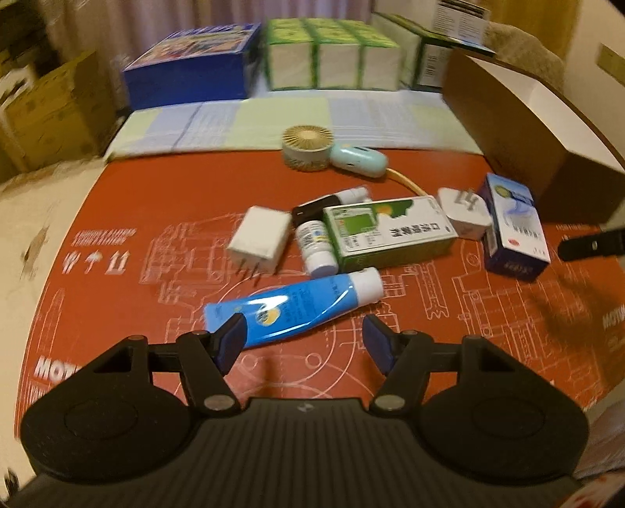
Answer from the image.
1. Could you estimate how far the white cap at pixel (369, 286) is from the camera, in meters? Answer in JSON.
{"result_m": 0.214}
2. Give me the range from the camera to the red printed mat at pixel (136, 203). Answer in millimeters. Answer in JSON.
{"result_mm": 305}
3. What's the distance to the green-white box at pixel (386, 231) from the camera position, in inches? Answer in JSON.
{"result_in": 9.6}
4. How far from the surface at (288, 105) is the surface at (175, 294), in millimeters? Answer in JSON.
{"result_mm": 349}
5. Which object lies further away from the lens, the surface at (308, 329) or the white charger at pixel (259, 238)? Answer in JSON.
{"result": "white charger at pixel (259, 238)"}
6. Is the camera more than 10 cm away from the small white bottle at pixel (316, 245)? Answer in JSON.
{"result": true}
